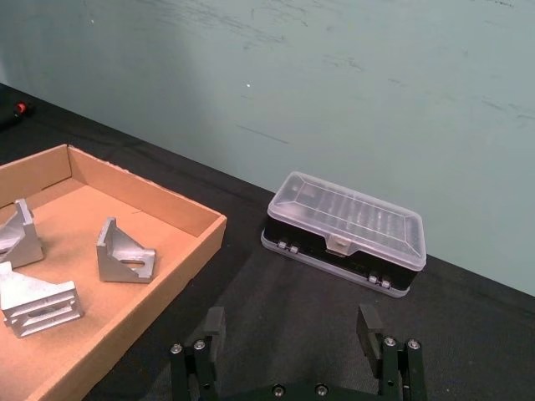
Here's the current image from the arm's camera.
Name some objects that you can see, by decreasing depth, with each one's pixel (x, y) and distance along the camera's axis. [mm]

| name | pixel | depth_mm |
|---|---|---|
| cardboard box | [70, 192] | 345 |
| clear plastic storage box | [379, 242] | 306 |
| silver metal corner bracket | [120, 258] | 278 |
| silver metal corner bracket | [20, 245] | 249 |
| silver metal corner bracket | [28, 306] | 201 |

